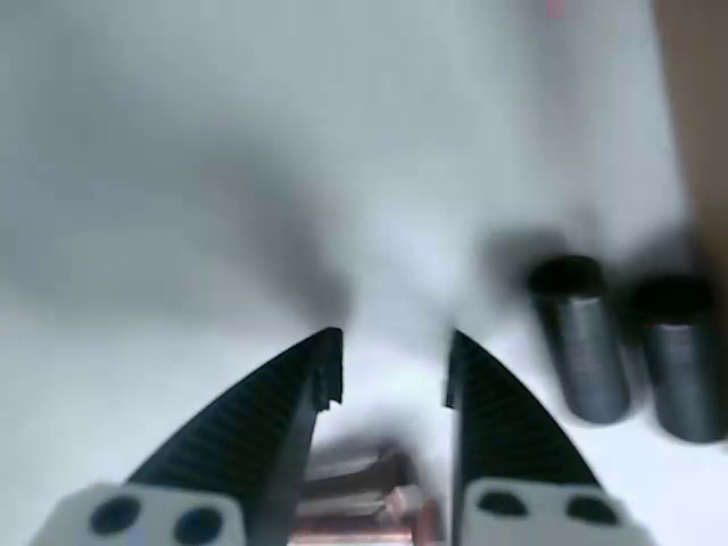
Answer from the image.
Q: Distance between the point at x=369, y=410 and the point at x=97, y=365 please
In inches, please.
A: Approximately 3.1in.
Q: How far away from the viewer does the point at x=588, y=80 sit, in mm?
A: Looks like 103mm.
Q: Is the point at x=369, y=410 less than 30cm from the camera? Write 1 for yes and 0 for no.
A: 1
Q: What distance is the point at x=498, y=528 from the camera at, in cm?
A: Depth: 7.3cm.
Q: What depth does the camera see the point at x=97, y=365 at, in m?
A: Somewhere near 0.145m.
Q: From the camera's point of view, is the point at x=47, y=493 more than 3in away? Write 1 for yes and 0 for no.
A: 1
